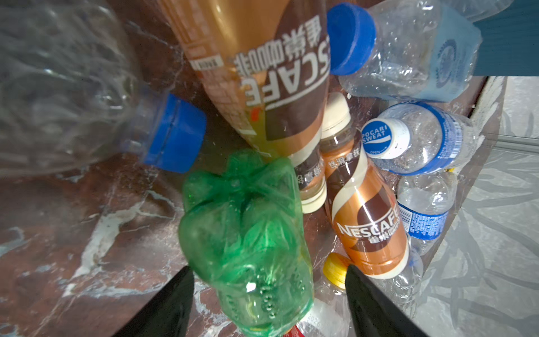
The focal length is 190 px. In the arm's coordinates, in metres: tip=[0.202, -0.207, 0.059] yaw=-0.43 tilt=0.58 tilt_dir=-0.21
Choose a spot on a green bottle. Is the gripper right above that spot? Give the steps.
Green bottle: pixel (240, 232)
Going straight down, the gripper lands at: (266, 277)
Gap right in the image ≈ -0.015 m
Gap up in the image ≈ 0.034 m
Image right, in the arm's axes = (cos(yaw), sin(yaw)) = (cos(-0.43), sin(-0.43)) = (0.909, -0.417)
Image up, in the arm's axes = (-sin(yaw), cos(yaw)) = (0.417, 0.909)
Move = gap right × image right + gap up × image up = -0.015 × (0.909, -0.417) + 0.034 × (0.417, 0.909) = (0.001, 0.037) m
Goal = tip + move = (0.202, -0.207) + (0.001, 0.037) = (0.203, -0.170) m
Length of the move = √(0.001² + 0.037²) = 0.037 m
Lined up (within 0.02 m)? 0.037 ≥ 0.02, so no
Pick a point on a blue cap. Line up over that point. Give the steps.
Blue cap: pixel (173, 152)
Going straight down, the gripper lands at: (266, 277)
Gap right in the image ≈ -0.031 m
Gap up in the image ≈ 0.060 m
Image right, in the arm's axes = (cos(yaw), sin(yaw)) = (cos(-0.43), sin(-0.43)) = (0.909, -0.417)
Image up, in the arm's axes = (-sin(yaw), cos(yaw)) = (0.417, 0.909)
Move = gap right × image right + gap up × image up = -0.031 × (0.909, -0.417) + 0.060 × (0.417, 0.909) = (-0.003, 0.067) m
Goal = tip + move = (0.202, -0.207) + (-0.003, 0.067) = (0.199, -0.140) m
Length of the move = √((-0.003)² + 0.067²) = 0.067 m
Lined up before the move (within 0.02 m)? 0.067 ≥ 0.02, so no
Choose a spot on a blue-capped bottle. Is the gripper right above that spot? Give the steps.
Blue-capped bottle: pixel (405, 46)
Going straight down, the gripper lands at: (266, 277)
Gap right in the image ≈ 0.097 m
Gap up in the image ≈ 0.105 m
Image right, in the arm's axes = (cos(yaw), sin(yaw)) = (cos(-0.43), sin(-0.43)) = (0.909, -0.417)
Image up, in the arm's axes = (-sin(yaw), cos(yaw)) = (0.417, 0.909)
Move = gap right × image right + gap up × image up = 0.097 × (0.909, -0.417) + 0.105 × (0.417, 0.909) = (0.132, 0.055) m
Goal = tip + move = (0.202, -0.207) + (0.132, 0.055) = (0.334, -0.152) m
Length of the move = √(0.132² + 0.055²) = 0.143 m
Lined up (within 0.02 m)? 0.143 ≥ 0.02, so no
